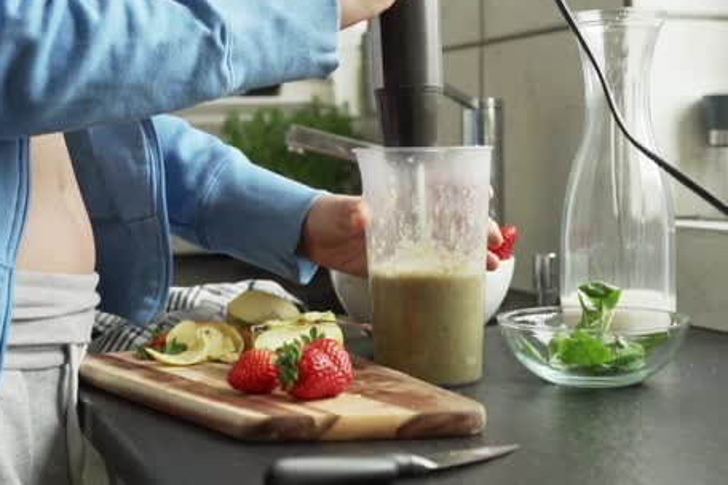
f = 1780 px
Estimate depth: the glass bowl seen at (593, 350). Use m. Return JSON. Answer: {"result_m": 1.33}
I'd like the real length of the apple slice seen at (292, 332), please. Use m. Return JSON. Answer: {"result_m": 0.07}
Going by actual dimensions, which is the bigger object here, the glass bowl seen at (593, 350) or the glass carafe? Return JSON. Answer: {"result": "glass carafe"}
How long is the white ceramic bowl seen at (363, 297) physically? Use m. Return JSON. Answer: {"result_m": 0.17}
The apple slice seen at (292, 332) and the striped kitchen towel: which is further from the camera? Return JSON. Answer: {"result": "striped kitchen towel"}
